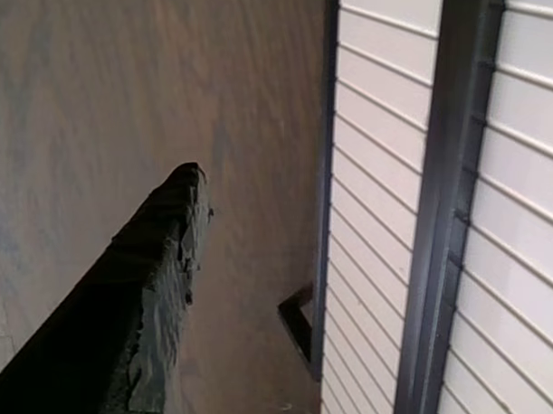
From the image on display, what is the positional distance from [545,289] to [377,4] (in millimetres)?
176

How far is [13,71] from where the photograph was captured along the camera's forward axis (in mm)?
430

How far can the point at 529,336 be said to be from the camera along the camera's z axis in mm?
211

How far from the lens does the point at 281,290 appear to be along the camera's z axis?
1.873 ft

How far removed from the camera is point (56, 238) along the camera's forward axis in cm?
48.4

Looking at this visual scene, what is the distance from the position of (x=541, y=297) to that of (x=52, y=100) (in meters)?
0.370

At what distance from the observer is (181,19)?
44.7 centimetres

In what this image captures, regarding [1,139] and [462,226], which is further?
[1,139]

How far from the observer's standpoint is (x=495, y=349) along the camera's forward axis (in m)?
0.233

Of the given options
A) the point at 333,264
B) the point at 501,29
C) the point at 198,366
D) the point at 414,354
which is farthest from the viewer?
the point at 198,366

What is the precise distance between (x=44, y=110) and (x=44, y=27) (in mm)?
58

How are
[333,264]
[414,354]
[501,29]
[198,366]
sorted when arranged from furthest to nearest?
[198,366] > [333,264] > [414,354] > [501,29]

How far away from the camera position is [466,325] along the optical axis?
251mm

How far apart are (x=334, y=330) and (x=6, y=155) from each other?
0.272 m

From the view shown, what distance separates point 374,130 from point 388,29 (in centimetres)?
5.6

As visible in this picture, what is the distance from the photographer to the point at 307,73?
0.490 meters

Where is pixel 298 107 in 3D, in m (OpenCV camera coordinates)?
(0.020, -0.085, 0.500)

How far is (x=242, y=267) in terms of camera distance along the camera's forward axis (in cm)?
54.5

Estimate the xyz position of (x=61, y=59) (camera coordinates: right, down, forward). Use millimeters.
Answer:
(-151, -105, 435)

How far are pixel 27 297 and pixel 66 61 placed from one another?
0.636ft

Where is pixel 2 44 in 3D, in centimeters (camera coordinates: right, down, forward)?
(-18.4, -11.0, 42.1)

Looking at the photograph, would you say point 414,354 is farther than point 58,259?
No

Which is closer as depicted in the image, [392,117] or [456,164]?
[456,164]
